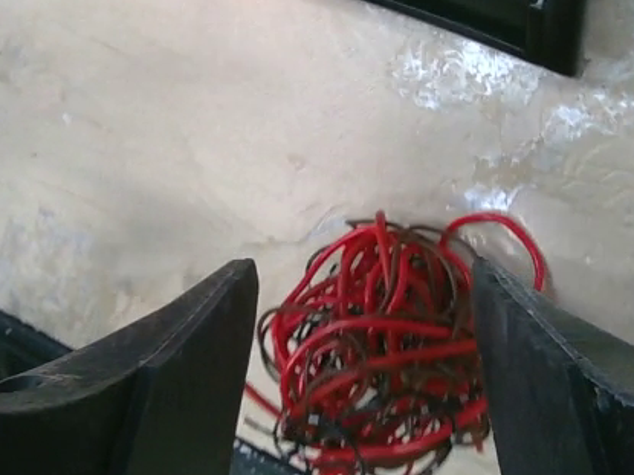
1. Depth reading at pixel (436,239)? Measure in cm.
22.5 centimeters
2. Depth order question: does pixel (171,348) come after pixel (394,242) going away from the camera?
No
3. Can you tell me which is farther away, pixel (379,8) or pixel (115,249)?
Pixel (115,249)
